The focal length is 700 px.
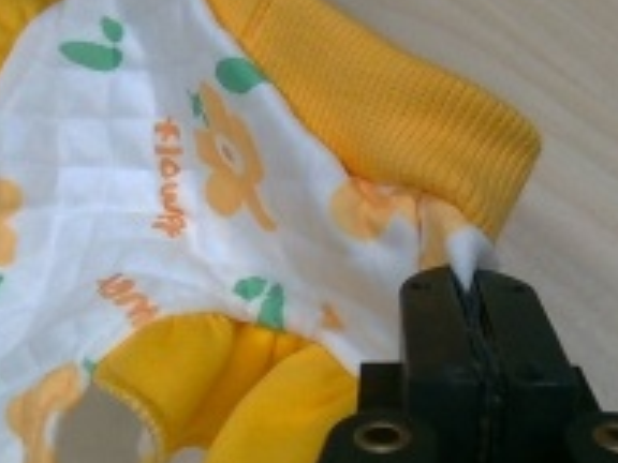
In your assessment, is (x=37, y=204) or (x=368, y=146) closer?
(x=368, y=146)

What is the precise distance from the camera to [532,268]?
0.179m

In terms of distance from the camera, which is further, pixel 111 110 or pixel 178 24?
pixel 111 110

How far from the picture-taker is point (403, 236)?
0.101m

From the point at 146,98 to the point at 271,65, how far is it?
6.1 centimetres

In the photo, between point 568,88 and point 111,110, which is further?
point 568,88

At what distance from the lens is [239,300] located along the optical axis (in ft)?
0.483

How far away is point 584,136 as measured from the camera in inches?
7.68

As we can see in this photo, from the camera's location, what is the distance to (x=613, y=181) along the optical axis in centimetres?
18.7

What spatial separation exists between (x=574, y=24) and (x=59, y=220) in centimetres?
15.9

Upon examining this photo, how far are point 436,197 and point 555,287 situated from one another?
9.1cm

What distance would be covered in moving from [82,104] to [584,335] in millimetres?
136

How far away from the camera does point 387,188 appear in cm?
10.6

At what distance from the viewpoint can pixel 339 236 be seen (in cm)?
10.9

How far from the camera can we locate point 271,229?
13.7cm

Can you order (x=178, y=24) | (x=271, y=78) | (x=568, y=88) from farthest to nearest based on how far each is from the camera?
(x=568, y=88)
(x=178, y=24)
(x=271, y=78)

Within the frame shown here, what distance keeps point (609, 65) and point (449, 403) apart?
0.167 m

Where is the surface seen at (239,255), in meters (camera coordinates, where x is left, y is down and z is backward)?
(0.014, 0.005, -0.152)

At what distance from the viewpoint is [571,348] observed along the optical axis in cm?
16.7

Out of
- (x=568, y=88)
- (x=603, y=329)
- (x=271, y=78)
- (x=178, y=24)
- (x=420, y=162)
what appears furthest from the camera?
(x=568, y=88)

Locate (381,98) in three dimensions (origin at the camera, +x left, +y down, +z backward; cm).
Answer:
(-1.1, -1.9, -10.2)

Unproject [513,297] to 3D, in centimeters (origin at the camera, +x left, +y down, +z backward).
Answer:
(-2.7, 0.9, -8.9)
